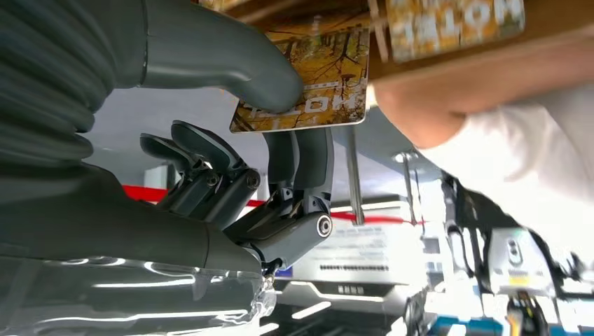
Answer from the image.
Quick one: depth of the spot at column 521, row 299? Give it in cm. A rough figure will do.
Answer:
The spot at column 521, row 299 sits about 143 centimetres away.
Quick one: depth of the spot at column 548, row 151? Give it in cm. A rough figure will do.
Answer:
The spot at column 548, row 151 sits about 34 centimetres away.
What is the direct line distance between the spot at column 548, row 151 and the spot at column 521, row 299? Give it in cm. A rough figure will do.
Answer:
Looks like 149 centimetres.
